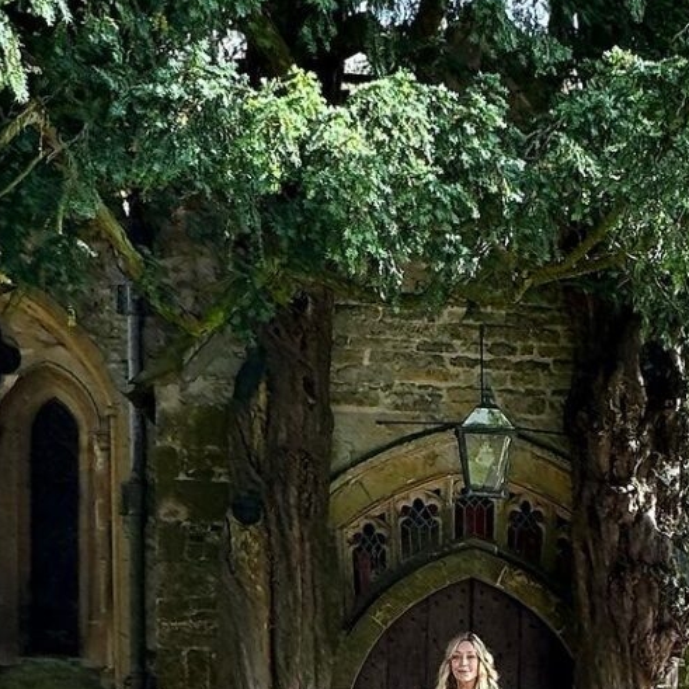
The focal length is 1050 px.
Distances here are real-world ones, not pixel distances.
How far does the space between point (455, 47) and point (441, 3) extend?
328 millimetres

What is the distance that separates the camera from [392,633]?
7186 mm

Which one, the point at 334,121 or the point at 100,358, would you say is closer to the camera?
the point at 334,121

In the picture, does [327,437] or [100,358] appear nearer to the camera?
[327,437]

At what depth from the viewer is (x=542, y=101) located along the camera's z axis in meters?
5.87

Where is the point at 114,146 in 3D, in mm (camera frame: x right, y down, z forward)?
(-914, -796, 4432)

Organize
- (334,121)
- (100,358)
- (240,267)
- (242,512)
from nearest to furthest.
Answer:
(334,121)
(240,267)
(242,512)
(100,358)

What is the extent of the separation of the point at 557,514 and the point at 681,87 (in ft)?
11.7

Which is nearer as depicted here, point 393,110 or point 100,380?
point 393,110

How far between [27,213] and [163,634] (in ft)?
11.5

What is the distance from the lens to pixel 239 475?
6572mm

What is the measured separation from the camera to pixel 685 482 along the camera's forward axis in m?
6.60

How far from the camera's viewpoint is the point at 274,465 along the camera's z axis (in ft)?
21.5

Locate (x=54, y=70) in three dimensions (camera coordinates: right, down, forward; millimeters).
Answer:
(-1145, -1092, 4433)

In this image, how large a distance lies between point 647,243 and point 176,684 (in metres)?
4.59

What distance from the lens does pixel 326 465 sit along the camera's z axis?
6.78 metres

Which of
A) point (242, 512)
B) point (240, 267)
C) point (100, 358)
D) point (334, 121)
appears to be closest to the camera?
point (334, 121)

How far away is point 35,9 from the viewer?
4024 mm

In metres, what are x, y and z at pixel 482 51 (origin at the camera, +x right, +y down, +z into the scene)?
(0.76, -1.61, 5.77)

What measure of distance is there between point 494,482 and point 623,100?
2186 mm

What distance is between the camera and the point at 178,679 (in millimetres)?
7300

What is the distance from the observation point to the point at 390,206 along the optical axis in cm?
432

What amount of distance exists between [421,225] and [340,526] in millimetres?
3212
